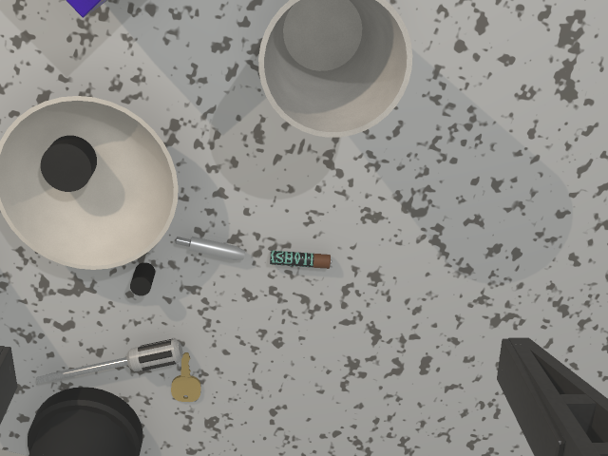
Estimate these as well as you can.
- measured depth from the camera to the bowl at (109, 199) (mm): 554
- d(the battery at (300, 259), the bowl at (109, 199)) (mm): 144
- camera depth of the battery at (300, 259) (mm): 573
